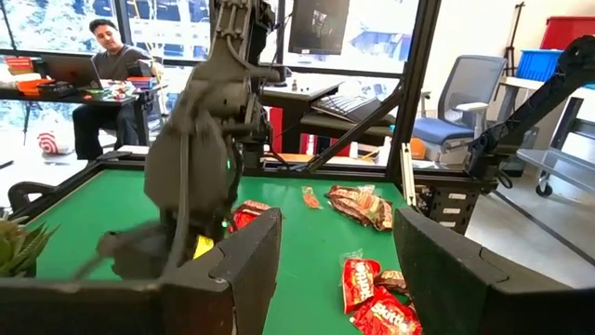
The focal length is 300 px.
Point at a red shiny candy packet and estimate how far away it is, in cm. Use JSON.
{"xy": [360, 269], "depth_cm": 41.1}
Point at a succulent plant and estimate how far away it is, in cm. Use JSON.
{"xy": [23, 242], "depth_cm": 33.1}
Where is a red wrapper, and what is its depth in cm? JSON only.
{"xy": [385, 317], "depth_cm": 36.4}
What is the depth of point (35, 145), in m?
2.859
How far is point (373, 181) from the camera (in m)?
0.753
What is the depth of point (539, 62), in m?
2.038
